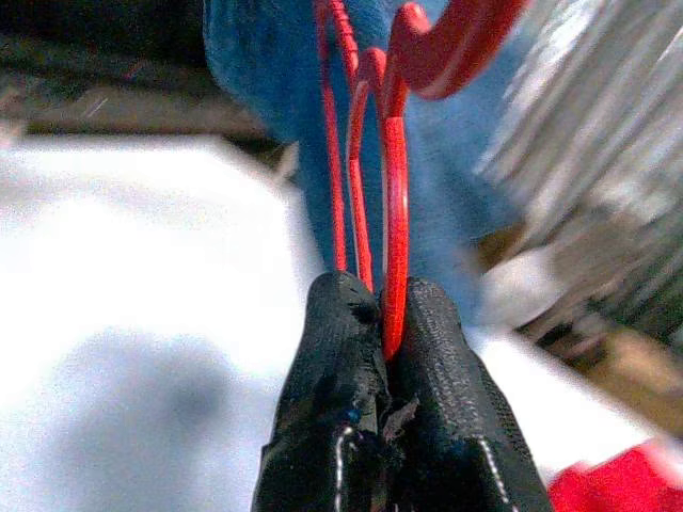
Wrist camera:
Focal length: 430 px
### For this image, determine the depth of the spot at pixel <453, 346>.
Roughly 6.8 centimetres

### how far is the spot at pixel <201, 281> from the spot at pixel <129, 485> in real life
Roughly 24.5 centimetres

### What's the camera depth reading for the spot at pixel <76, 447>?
Roughly 28.7 centimetres

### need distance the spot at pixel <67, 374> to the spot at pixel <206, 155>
Roughly 60.1 centimetres

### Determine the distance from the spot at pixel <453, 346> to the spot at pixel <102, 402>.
Roughly 33.5 centimetres

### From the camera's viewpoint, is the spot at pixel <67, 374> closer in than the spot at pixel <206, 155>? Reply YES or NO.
YES

